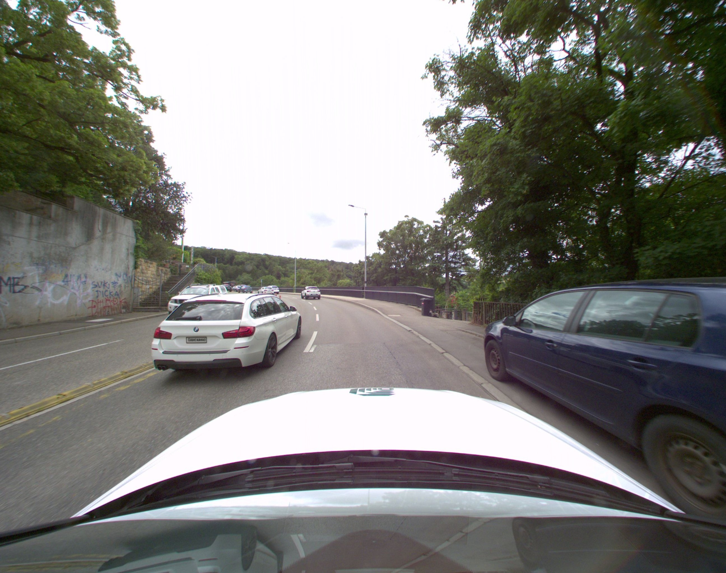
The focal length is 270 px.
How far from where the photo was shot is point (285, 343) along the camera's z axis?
263 inches

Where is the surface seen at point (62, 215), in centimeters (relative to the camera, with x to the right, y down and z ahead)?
(-1299, -290, 1152)

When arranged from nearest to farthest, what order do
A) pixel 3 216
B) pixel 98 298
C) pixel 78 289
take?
pixel 3 216 → pixel 78 289 → pixel 98 298

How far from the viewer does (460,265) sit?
2503cm

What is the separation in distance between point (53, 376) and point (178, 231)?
27.6 metres

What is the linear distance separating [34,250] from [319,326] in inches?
447

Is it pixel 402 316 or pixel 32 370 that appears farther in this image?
pixel 402 316

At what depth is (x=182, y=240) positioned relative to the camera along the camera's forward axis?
101ft

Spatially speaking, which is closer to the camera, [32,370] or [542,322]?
[542,322]

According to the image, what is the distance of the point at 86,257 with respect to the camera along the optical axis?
1266 cm

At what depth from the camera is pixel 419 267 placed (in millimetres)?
27635

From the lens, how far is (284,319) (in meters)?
6.62

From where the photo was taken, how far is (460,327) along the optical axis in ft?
32.2

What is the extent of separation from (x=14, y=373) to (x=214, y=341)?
4980 mm

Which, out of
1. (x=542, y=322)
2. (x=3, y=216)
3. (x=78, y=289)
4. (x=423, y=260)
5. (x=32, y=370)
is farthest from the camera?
(x=423, y=260)

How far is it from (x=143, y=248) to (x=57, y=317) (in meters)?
5.73

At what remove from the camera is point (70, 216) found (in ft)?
39.2

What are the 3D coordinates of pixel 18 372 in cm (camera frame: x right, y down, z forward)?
(-683, 169, 531)

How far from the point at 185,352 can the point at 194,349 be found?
0.39 ft

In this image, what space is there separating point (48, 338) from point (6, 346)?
1211mm

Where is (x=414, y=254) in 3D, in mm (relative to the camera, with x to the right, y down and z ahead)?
(5076, -3225, 29427)

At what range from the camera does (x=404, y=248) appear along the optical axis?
2902 centimetres

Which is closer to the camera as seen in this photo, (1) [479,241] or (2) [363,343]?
(2) [363,343]
